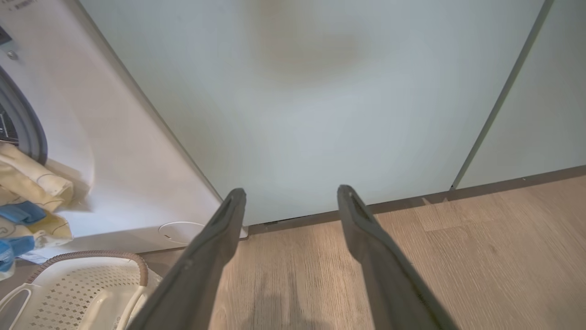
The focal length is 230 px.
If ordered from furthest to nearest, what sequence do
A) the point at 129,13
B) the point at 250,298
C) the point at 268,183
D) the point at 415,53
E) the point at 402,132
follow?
the point at 250,298 > the point at 268,183 > the point at 402,132 > the point at 415,53 > the point at 129,13

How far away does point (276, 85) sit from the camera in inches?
9.41

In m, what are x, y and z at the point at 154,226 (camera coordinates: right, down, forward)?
(-0.270, 0.117, 0.438)

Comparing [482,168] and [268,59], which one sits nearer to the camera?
[268,59]

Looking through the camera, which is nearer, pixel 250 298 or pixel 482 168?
pixel 482 168

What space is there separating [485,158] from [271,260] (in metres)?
0.447

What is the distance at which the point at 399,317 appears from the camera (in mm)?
58

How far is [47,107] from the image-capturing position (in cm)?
24.8

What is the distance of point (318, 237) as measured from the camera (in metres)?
0.505

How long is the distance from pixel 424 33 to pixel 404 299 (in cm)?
24.4

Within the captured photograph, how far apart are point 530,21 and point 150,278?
60.7 centimetres

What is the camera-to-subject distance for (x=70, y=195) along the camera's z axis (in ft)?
1.155

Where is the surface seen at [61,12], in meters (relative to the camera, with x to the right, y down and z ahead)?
(-0.190, -0.128, 0.169)

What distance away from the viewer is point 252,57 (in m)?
0.214

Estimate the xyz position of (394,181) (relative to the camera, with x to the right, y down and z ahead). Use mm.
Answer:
(180, 25, 393)

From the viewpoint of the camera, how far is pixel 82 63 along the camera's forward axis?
0.201 metres

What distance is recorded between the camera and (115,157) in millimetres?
293

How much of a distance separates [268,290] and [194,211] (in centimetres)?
21.7

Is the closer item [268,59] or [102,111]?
[268,59]

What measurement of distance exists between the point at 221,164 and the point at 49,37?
21.1 centimetres

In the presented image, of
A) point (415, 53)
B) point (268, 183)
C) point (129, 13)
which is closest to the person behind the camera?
point (129, 13)

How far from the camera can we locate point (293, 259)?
484 mm

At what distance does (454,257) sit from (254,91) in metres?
0.485
